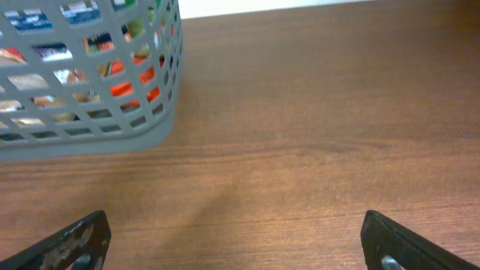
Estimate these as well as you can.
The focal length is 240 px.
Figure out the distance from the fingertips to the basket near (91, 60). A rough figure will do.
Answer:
176 mm
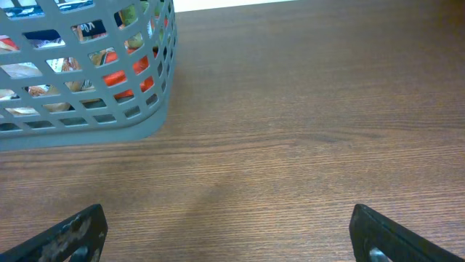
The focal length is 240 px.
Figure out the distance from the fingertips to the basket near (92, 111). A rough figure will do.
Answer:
211 mm
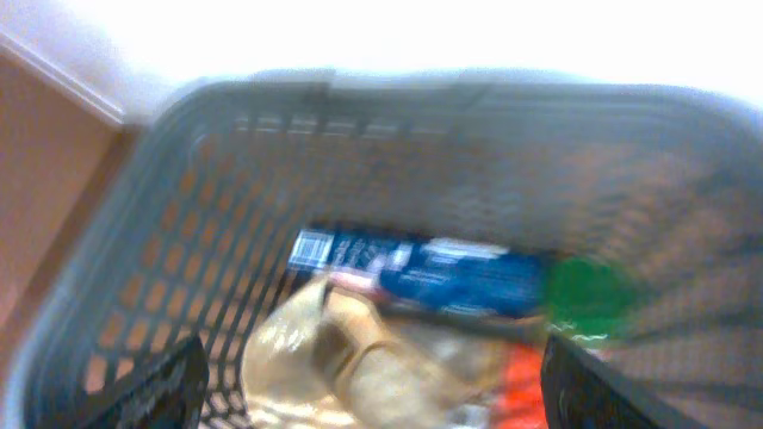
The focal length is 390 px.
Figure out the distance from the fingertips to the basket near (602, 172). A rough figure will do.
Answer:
214 mm
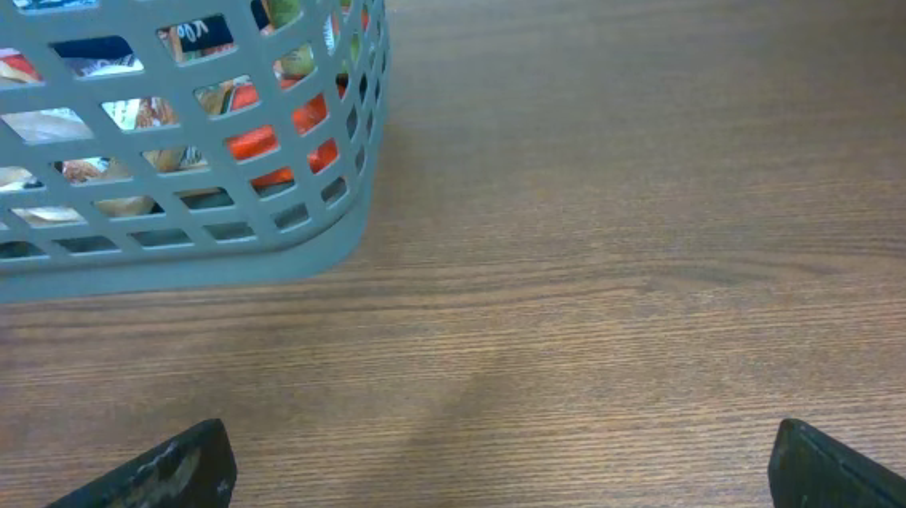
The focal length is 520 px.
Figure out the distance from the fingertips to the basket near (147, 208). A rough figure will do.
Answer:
230 mm
